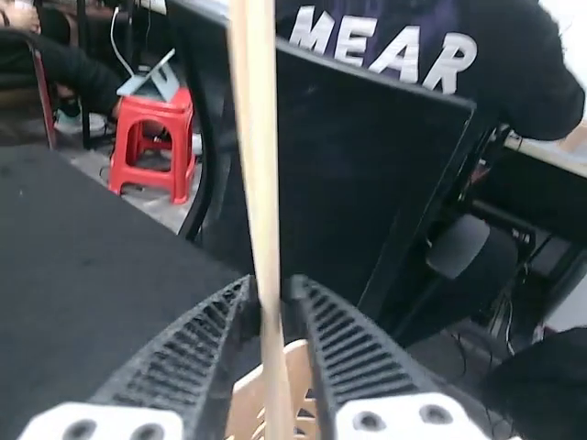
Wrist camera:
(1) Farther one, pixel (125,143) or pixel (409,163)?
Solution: Pixel (125,143).
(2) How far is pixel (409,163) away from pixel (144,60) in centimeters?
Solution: 203 cm.
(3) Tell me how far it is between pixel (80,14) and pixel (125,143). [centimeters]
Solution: 63 cm.
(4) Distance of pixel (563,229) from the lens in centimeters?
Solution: 140 cm.
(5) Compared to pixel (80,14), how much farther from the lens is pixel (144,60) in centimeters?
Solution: 34 cm.
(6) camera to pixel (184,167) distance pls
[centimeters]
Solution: 180 cm.
